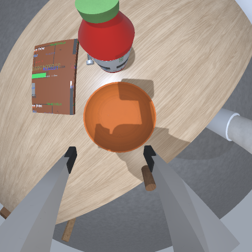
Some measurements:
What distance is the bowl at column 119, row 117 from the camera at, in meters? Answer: approx. 0.259m
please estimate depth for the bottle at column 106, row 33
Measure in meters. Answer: approx. 0.078m
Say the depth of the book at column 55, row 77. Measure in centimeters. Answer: approx. 21.4cm
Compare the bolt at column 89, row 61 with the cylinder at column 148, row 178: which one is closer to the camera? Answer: the bolt
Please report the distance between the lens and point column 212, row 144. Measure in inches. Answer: approx. 46.5in
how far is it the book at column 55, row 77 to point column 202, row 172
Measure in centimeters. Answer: approx. 176.9cm
